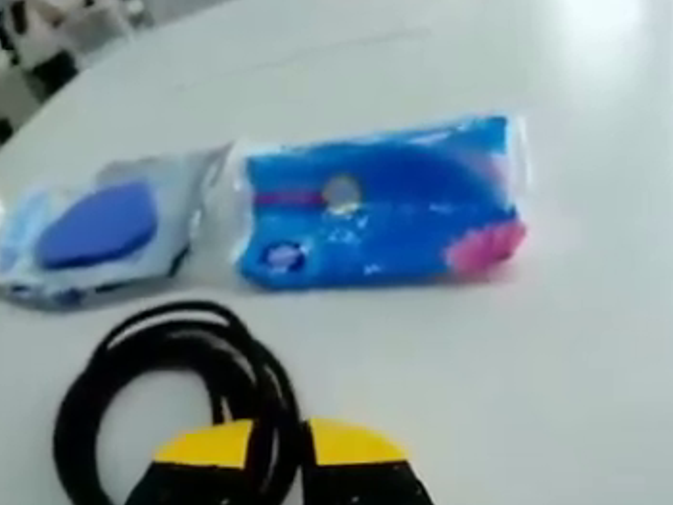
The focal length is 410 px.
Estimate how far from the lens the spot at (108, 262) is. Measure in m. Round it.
0.21 metres
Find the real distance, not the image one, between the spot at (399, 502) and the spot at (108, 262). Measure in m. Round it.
0.21 metres
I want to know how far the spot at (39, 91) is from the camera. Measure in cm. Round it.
254 centimetres
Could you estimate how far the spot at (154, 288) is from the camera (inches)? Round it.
8 inches
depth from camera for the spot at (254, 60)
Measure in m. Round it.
0.41 metres
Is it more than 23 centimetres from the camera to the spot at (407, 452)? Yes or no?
No
